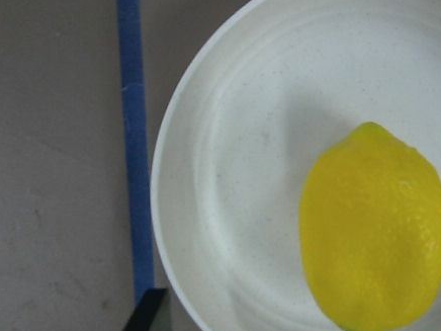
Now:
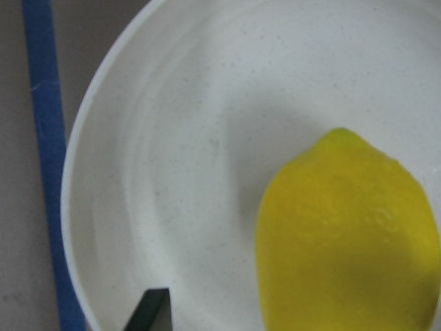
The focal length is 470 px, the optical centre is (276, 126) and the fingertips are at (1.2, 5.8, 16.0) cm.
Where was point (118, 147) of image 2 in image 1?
[191, 137]
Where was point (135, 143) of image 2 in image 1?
[203, 134]
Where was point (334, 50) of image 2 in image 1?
[363, 61]
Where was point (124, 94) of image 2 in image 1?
[198, 94]
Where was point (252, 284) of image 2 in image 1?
[292, 254]
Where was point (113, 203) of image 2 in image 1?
[185, 183]
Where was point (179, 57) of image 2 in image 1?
[240, 65]
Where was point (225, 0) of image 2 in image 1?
[278, 21]
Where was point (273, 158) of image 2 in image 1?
[312, 148]
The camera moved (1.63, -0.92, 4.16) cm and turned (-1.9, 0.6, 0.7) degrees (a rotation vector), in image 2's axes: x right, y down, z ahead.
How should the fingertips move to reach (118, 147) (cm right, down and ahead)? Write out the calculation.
In image 1: (191, 137)
Lens distortion: small
With the camera's turn undone = (191, 137) rotated by (1.9, -0.6, -0.7) degrees = (186, 122)
Disparity in x = 186 - 118 = 68 px
Pixels from centre = 186 - 276 = -90 px
Depth = (focal length × move right - pixels from centre × move ahead) / disparity = (470 × 1.63 - (-90) × 4.16) / 68 = (766.1 - (-374.4)) / 68 = 1140.5 / 68 = 16.8 cm
Right of the camera = (x - centre x) × depth / focal length = (118 - 276) × 16.8 / 470 = -5.6 cm
Down from the camera = (y - centre y) × depth / focal length = (147 - 126) × 16.8 / 470 = 0.8 cm
Offset = (right, down, depth) - fingertips = (-5.6, 0.8, 16.8) - (1.2, 5.8, 16.0) = (-6.8, -5.0, 0.8) cm
If I closed now, would that point be between the fingertips? no
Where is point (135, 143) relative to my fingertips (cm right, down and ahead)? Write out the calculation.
In image 1: (203, 134)
Lens distortion: small
With the camera's turn undone = (203, 134) rotated by (1.9, -0.6, -0.7) degrees = (198, 119)
Disparity in x = 198 - 135 = 63 px
Pixels from centre = 198 - 276 = -78 px
Depth = (focal length × move right - pixels from centre × move ahead) / disparity = (470 × 1.63 - (-78) × 4.16) / 63 = (766.1 - (-324.48)) / 63 = 1090.58 / 63 = 17.3 cm
Right of the camera = (x - centre x) × depth / focal length = (135 - 276) × 17.3 / 470 = -5.2 cm
Down from the camera = (y - centre y) × depth / focal length = (143 - 126) × 17.3 / 470 = 0.6 cm
Offset = (right, down, depth) - fingertips = (-5.2, 0.6, 17.3) - (1.2, 5.8, 16.0) = (-6.4, -5.2, 1.3) cm
If I closed now, would that point be between the fingertips? no
